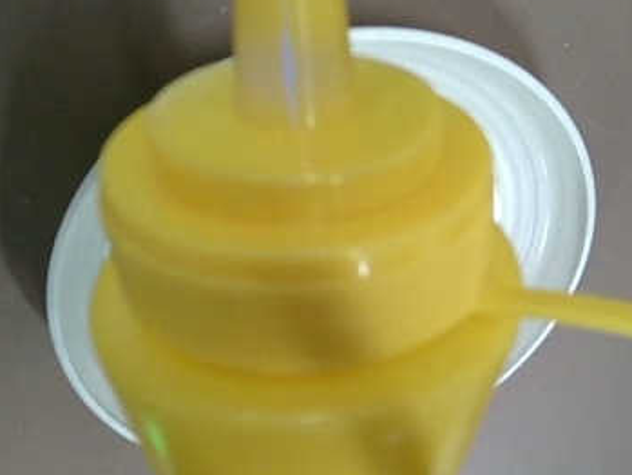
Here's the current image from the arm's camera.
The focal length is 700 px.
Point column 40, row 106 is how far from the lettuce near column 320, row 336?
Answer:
Not visible.
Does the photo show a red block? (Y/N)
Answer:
N.
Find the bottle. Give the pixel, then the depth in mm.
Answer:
column 296, row 359, 145 millimetres
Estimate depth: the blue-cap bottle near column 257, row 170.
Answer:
Can't see any blue-cap bottle.
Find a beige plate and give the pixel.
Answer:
column 560, row 178
